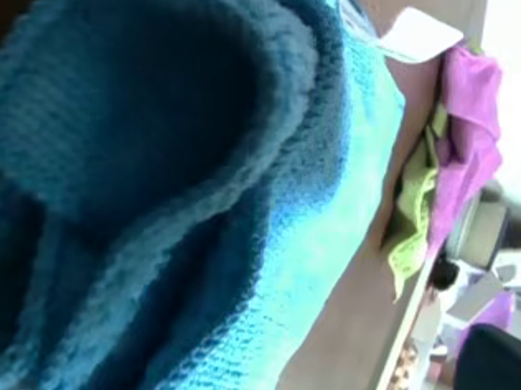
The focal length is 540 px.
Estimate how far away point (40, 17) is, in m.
0.077
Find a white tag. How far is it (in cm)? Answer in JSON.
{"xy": [414, 38], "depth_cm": 13.5}
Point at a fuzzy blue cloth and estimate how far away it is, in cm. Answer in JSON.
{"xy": [180, 116], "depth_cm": 8.3}
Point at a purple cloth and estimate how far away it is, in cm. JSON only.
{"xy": [469, 153], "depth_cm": 47.8}
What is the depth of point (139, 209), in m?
0.085
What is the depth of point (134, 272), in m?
0.080
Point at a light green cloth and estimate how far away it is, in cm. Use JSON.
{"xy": [411, 218], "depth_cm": 47.1}
